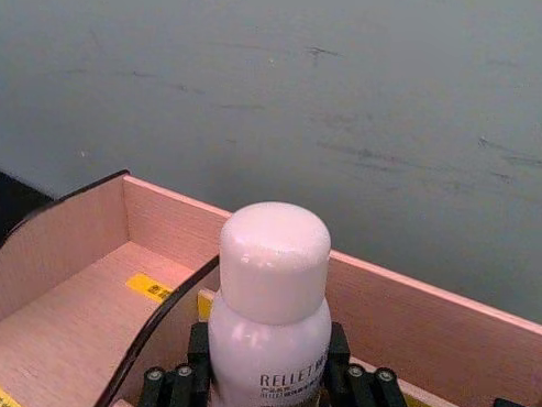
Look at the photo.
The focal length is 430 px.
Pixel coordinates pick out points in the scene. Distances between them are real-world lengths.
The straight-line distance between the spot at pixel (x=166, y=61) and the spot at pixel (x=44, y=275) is 7.5 in.
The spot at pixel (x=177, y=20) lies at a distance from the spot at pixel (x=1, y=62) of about 11.4 in.
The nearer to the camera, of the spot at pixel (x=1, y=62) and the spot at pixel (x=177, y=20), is the spot at pixel (x=177, y=20).
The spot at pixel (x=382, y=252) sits 12.2 in from the camera.
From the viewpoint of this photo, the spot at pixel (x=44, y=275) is 10.2 in away.
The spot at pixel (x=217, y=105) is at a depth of 13.2 in.
